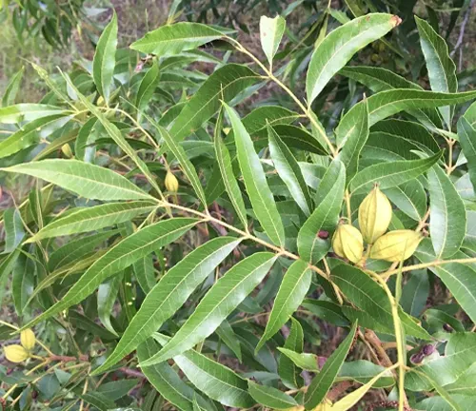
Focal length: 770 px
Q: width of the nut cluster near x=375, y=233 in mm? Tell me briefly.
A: About 50 millimeters, judging by the image.
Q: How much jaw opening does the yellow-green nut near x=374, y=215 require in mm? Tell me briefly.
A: Close to 18 millimeters.
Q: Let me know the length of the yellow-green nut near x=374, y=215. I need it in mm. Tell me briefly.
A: 32 millimeters or so.
